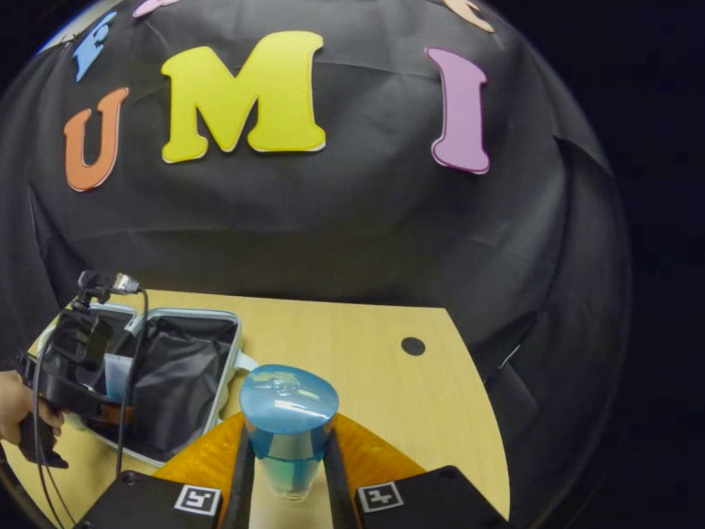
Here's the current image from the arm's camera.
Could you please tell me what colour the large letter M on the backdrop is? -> The letter M is yellow.
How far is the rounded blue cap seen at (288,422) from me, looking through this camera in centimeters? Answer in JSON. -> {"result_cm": 8.9}
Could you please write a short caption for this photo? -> A gripper holds a blue-topped container over a wooden table, with an open case to the left and colourful letters on a black backdrop.
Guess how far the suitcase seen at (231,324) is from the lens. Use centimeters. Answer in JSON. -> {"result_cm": 50.8}
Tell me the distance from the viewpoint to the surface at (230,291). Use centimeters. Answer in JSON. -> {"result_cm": 71.1}
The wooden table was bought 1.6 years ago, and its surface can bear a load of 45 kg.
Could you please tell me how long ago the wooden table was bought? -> 1.6 years ago
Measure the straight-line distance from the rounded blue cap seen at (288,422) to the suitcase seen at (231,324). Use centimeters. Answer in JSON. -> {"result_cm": 47.0}
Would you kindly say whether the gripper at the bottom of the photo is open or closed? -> Closed around an object
